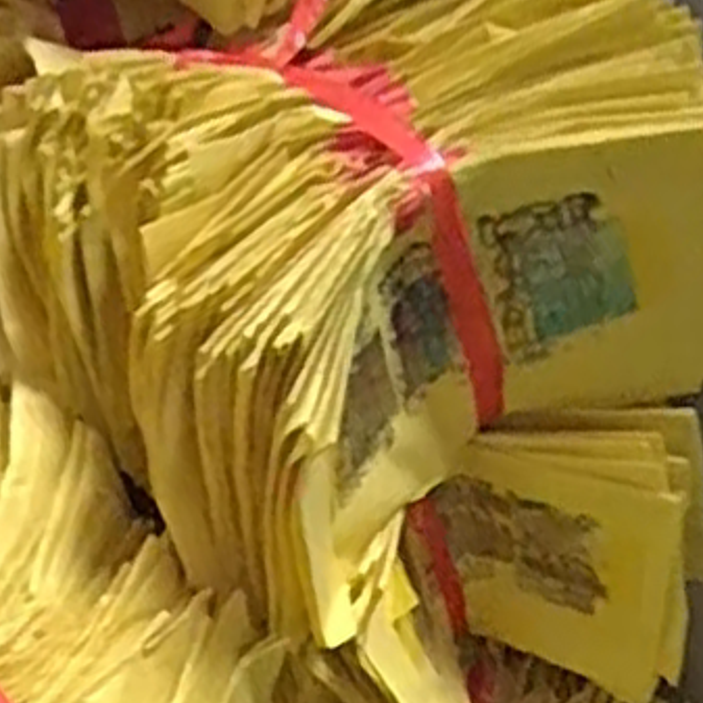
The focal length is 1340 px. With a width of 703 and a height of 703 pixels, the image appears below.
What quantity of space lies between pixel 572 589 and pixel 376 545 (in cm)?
12.0

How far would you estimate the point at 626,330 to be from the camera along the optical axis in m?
0.501

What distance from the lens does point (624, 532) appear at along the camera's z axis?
53.5 centimetres

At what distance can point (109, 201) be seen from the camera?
1.454ft

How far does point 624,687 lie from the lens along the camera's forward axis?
61.1 cm

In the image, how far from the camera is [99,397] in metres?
0.475

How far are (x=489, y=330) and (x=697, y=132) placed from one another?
106 millimetres

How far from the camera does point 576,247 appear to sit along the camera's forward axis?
1.572 ft

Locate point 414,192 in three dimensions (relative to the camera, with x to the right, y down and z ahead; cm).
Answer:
(2.1, -5.2, 44.4)

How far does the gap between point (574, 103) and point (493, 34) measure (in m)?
0.041

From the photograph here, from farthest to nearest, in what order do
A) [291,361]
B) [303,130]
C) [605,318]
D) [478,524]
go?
[478,524] → [605,318] → [303,130] → [291,361]

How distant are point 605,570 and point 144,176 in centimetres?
25.7

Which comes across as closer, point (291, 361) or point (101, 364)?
point (291, 361)

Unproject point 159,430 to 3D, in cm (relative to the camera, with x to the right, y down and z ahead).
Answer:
(-5.9, 2.5, 41.6)

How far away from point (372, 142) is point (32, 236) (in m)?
0.125

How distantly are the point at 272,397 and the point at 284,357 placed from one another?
1.4 cm

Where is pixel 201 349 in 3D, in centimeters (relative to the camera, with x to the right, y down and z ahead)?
(-4.3, 0.0, 39.2)

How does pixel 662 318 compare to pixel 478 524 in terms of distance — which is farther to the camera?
pixel 478 524

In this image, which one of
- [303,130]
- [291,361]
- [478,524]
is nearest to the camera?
[291,361]

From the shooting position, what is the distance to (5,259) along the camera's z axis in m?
0.493

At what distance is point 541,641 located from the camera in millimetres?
613

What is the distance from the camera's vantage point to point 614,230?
47.7 cm

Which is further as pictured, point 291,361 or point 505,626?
point 505,626
